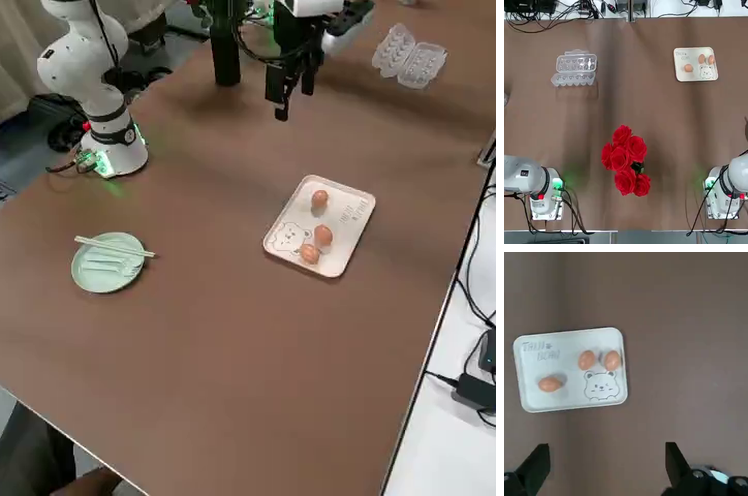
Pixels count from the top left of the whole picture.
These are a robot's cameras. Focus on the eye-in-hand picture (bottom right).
please estimate depth for the cream-white tray at pixel (x=566, y=399)
Roughly is fine.
About 57 centimeters from the camera.
Can you tell how far point (x=510, y=387) is from the camera? Roughly is fine.
It's 56 centimeters away.
I'd like the distance from the camera to point (x=634, y=278). Roughly is fine.
It's roughly 55 centimeters from the lens.
